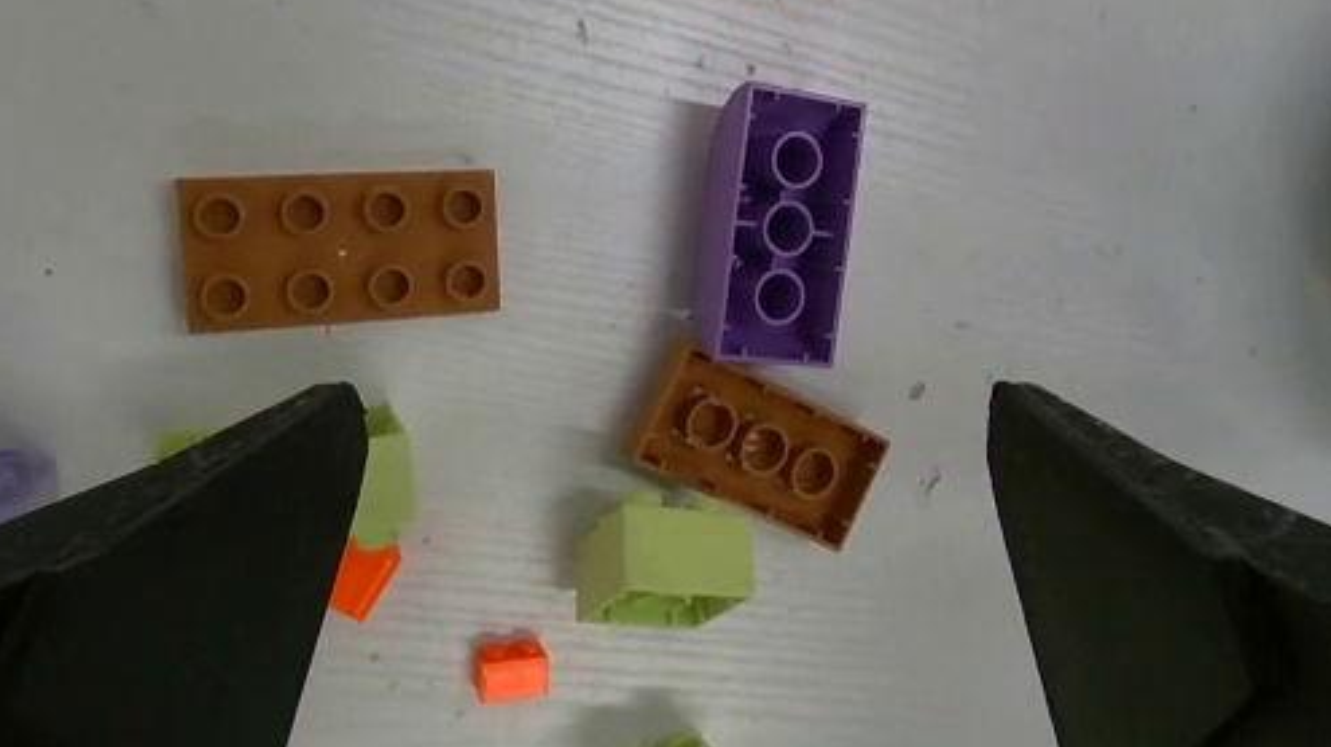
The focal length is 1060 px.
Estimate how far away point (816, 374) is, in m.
0.276
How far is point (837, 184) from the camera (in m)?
0.250
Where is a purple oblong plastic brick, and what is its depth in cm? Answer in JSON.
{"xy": [789, 149], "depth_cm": 24.9}
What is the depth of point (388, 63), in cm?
22.8
